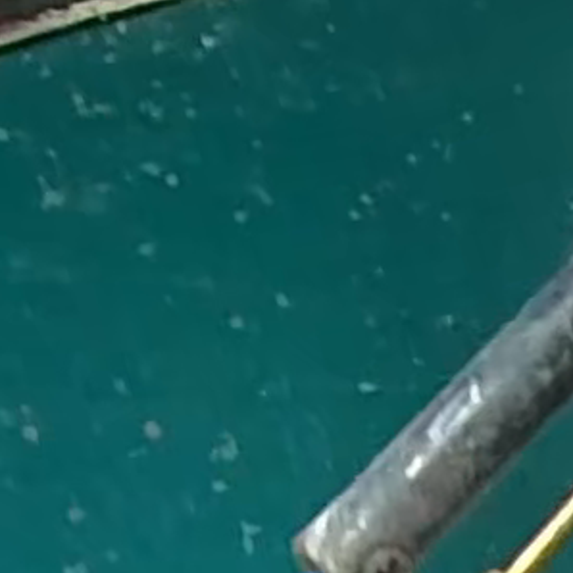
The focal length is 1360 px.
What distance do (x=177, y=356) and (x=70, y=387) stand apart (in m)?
0.024

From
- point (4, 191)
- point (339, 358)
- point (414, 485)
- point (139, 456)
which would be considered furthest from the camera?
point (4, 191)

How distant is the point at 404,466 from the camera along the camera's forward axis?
17.1cm

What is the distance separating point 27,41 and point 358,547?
25.2 centimetres

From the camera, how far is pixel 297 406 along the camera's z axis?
0.282m

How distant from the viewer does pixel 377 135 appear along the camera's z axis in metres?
0.365

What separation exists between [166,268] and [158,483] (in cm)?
6.6

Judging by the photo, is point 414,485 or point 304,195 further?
point 304,195

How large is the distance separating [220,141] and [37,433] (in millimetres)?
114

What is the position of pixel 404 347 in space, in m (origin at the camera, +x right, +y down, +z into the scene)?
(0.026, 0.013, 0.298)

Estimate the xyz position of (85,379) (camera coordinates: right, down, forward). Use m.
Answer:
(-0.042, 0.019, 0.282)

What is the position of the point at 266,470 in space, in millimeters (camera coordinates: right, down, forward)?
(-4, 36, 268)

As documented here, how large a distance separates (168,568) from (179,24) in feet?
0.659

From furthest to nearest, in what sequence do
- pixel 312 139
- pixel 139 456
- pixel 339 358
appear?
pixel 312 139, pixel 339 358, pixel 139 456

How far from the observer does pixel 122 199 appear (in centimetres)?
33.1

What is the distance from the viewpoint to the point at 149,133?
1.159ft

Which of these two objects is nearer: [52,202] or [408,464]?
[408,464]

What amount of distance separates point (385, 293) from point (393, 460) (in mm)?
144

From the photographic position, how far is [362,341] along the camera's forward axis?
29.9 centimetres

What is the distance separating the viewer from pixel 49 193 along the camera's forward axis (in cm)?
33.0

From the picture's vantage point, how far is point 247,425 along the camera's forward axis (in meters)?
0.276

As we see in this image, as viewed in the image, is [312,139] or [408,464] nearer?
[408,464]

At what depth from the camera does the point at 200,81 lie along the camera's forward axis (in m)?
0.377
